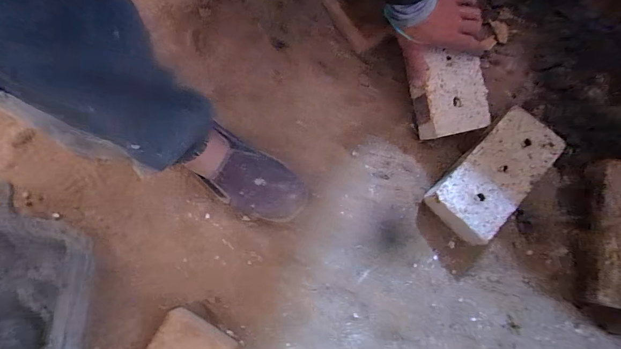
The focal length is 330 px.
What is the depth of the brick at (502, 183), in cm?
52.2
